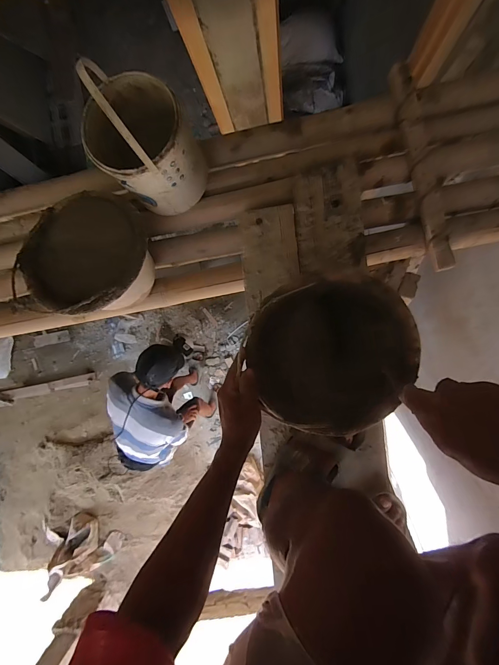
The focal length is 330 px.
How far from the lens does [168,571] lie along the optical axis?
37.0 cm

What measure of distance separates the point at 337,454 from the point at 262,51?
3.192 ft

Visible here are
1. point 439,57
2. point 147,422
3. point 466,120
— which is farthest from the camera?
point 147,422

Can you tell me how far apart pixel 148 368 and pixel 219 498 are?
3.484 ft

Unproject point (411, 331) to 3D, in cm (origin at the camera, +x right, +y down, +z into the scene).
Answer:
(23.7, -0.1, 47.6)

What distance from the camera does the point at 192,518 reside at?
1.340 feet

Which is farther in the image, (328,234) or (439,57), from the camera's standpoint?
(439,57)

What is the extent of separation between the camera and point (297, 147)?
2.471 ft

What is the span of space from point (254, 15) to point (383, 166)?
445mm

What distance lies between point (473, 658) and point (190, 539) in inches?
11.76

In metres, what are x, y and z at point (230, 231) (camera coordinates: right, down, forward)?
(-0.043, -0.231, 0.740)

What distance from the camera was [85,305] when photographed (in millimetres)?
586

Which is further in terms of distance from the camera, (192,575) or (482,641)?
(192,575)

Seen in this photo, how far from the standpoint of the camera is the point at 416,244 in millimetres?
699

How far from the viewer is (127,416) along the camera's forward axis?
1.530 meters

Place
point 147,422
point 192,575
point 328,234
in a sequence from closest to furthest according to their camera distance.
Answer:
point 192,575
point 328,234
point 147,422

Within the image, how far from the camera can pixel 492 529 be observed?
109.9cm

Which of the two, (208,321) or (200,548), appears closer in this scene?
(200,548)

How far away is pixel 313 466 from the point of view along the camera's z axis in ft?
1.957

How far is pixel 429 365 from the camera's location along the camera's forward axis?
1.431 m

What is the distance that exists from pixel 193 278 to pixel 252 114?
0.677m

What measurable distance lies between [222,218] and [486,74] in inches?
25.10

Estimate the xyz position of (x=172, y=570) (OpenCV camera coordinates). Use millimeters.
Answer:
(-89, 273, 372)
